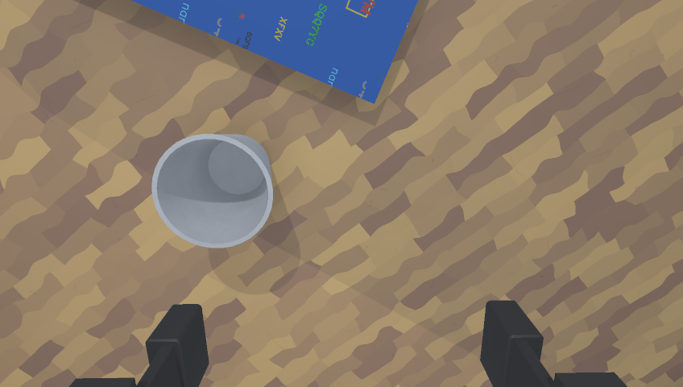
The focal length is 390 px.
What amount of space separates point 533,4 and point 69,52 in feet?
1.13

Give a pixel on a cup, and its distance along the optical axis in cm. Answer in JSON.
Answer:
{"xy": [213, 189], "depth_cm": 30.9}

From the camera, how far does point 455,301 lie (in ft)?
1.20

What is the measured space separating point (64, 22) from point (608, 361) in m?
0.56

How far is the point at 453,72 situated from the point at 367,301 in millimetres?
210

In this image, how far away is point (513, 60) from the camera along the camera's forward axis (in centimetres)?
30.7

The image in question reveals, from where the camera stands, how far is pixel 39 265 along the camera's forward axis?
330mm

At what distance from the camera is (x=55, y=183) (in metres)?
0.31

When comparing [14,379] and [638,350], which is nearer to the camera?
[14,379]

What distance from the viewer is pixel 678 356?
1.305ft

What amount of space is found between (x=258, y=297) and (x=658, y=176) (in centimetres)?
36.6

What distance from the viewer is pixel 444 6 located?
293 millimetres

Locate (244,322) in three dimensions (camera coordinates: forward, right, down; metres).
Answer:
(0.357, -0.088, 0.118)

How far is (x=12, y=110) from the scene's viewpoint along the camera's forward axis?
0.29 m

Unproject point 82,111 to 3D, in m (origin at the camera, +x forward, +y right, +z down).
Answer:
(0.298, -0.197, -0.062)

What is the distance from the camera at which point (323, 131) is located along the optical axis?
0.31 metres

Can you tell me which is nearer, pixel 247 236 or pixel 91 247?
pixel 247 236

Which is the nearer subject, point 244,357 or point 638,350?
point 244,357
